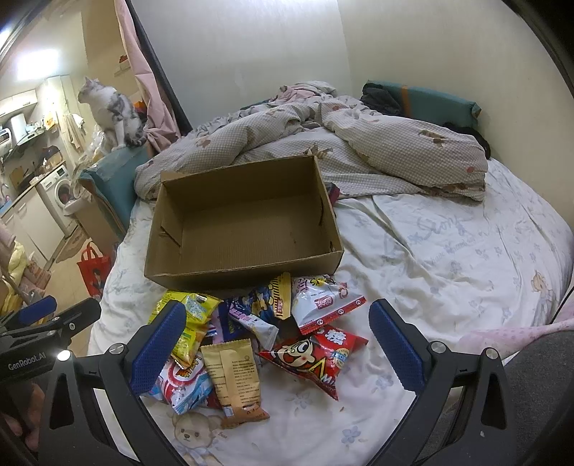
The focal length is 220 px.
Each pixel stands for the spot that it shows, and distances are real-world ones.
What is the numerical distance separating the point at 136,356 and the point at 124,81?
1.786 metres

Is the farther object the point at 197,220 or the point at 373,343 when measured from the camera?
the point at 197,220

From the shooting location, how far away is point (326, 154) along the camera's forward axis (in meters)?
0.564

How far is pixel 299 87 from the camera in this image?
1.340 m

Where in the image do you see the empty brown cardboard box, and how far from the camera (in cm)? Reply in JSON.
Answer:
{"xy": [243, 229], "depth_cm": 41.1}

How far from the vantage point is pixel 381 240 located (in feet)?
1.184

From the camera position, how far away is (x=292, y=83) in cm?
141.9

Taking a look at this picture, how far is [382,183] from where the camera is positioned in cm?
46.7

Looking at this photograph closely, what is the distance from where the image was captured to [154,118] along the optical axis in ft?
2.834

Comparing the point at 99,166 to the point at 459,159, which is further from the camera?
the point at 99,166

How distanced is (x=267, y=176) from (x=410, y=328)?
35.0 centimetres

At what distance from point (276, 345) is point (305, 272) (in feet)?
0.374

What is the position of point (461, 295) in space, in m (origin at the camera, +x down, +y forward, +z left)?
(0.084, 0.234, -0.269)

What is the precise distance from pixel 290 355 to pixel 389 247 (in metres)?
0.246

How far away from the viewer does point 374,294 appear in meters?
0.283

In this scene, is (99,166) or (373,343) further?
(99,166)

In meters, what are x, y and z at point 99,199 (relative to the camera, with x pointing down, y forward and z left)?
(-0.118, 0.502, 0.543)

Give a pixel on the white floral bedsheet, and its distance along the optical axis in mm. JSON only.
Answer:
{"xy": [430, 251], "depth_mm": 312}

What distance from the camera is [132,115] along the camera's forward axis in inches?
24.74
